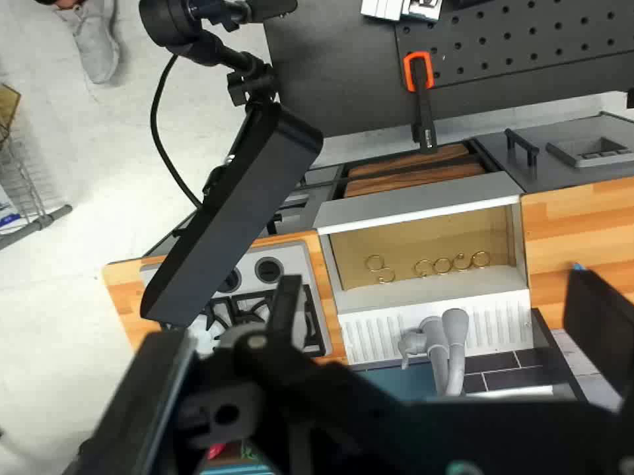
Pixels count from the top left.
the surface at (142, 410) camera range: 9.2 centimetres
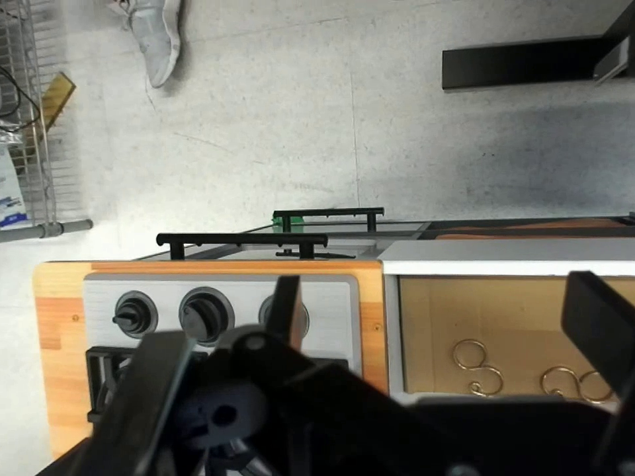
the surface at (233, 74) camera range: 115.1 centimetres
